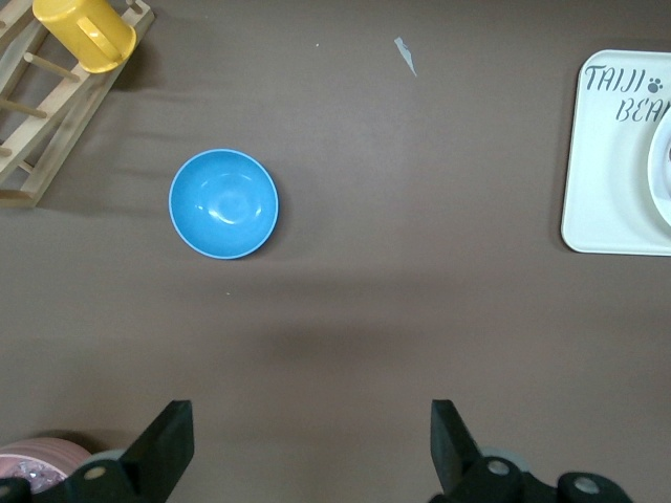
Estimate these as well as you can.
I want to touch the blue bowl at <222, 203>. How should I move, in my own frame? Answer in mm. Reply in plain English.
143 mm to the left, 98 mm up and 378 mm forward, gripper frame.

